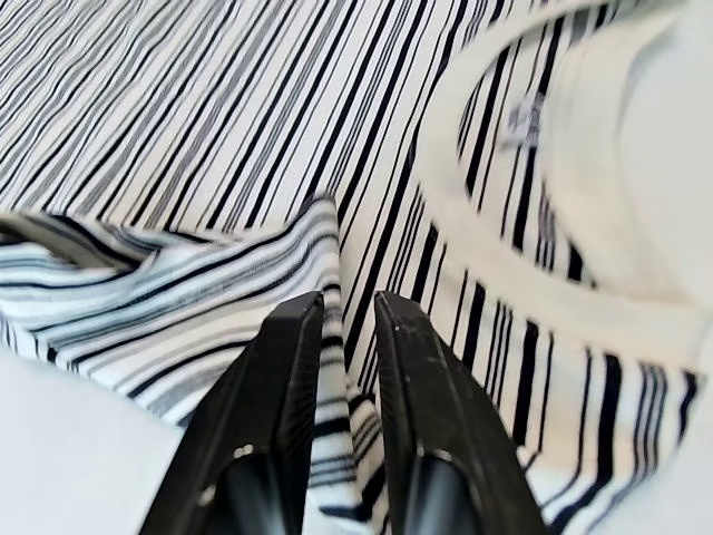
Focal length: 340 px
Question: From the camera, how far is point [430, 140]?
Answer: Somewhere near 15.0 centimetres.

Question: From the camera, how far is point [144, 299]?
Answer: Somewhere near 12.4 centimetres.

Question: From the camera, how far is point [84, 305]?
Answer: Somewhere near 12.4 centimetres.

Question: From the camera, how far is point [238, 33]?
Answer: Somewhere near 20.0 centimetres.

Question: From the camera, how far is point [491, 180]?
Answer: Somewhere near 13.8 centimetres.

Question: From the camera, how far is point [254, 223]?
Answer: Somewhere near 14.5 centimetres.

